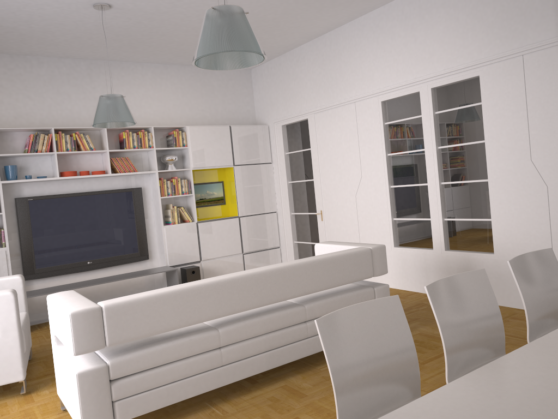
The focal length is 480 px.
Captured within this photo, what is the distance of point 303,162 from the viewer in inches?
348

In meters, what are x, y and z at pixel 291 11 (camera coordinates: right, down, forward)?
(0.15, -2.24, 5.77)

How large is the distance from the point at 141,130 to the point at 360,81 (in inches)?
126

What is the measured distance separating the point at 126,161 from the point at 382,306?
5517 mm

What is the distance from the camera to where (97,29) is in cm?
575

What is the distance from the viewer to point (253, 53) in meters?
3.12

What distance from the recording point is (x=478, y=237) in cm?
517

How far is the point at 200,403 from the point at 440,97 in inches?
158

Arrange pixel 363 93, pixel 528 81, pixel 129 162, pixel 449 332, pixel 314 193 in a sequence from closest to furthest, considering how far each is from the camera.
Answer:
pixel 449 332 → pixel 528 81 → pixel 363 93 → pixel 129 162 → pixel 314 193

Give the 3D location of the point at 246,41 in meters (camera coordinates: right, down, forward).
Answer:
(-0.19, -0.92, 2.83)

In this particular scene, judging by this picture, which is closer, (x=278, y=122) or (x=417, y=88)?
(x=417, y=88)

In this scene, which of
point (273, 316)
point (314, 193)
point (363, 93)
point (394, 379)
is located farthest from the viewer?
point (314, 193)

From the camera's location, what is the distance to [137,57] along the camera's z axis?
7048 mm

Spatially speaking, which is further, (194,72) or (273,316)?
(194,72)

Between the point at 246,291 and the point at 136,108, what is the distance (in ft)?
15.6

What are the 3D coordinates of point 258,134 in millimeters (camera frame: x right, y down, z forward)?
(-340, -1077, 8030)

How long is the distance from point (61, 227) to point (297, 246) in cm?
357

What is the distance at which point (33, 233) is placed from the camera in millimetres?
6298

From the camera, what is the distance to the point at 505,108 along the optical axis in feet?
15.6

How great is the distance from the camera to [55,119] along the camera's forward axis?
21.8ft

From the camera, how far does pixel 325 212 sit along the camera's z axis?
716 cm

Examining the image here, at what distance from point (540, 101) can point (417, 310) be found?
2373 millimetres
